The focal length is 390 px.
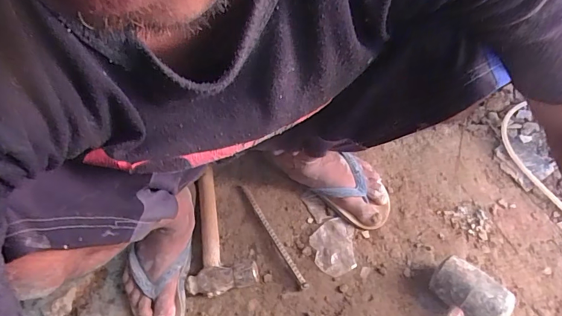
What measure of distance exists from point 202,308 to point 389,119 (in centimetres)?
45.3

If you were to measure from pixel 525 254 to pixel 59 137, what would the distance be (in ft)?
2.354

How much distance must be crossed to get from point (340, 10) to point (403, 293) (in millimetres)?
502

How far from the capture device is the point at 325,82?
0.933ft

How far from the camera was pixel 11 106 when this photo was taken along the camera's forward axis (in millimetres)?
177

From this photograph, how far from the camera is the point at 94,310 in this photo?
2.084 feet

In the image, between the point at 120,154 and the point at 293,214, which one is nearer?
the point at 120,154

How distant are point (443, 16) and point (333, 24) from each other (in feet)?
0.252

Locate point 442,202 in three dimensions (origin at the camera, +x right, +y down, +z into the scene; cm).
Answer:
(28.9, 7.9, 70.2)

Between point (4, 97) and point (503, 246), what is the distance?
72.3cm

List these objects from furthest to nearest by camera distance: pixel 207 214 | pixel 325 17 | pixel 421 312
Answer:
pixel 207 214 → pixel 421 312 → pixel 325 17

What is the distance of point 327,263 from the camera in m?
0.641

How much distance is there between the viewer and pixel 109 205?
0.306 metres

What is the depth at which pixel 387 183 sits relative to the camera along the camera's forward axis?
727 millimetres

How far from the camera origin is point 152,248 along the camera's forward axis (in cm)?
61.1

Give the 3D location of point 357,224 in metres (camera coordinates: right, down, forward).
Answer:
(0.133, 0.114, 0.677)

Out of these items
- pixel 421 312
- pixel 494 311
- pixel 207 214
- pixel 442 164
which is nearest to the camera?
pixel 494 311

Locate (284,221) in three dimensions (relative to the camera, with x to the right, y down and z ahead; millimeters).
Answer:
(7, 111, 688)

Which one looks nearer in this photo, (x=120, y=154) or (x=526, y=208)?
(x=120, y=154)

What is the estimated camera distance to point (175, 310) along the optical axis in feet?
1.971

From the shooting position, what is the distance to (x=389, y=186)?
2.373 ft

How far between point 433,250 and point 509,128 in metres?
0.348
